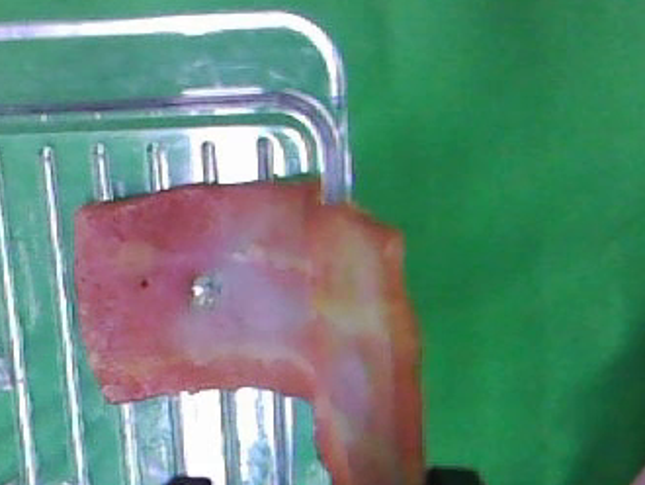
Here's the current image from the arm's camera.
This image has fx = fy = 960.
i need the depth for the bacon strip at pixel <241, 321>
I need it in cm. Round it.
20 centimetres
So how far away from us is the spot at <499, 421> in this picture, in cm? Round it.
20 centimetres
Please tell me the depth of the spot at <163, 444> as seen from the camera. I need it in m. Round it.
0.20 metres
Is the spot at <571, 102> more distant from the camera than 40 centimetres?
no
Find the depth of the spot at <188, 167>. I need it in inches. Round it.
8 inches
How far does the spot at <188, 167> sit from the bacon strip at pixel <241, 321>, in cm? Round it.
3 centimetres
